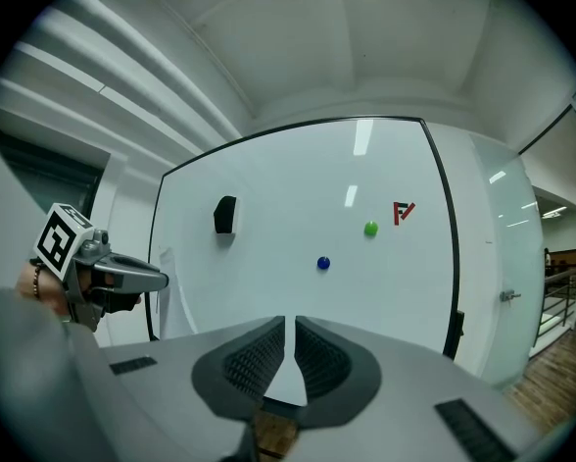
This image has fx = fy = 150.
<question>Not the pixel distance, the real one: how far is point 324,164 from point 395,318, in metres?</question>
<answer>Estimated: 0.431 m.</answer>
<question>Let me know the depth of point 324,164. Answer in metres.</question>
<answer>About 0.390 m.</answer>
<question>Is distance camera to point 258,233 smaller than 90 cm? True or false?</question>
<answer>true</answer>
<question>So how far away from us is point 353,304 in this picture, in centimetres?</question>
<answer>Roughly 30.2 cm from the viewpoint.</answer>
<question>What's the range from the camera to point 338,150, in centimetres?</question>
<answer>The depth is 38.6 cm.</answer>
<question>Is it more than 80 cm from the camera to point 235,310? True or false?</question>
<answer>false</answer>
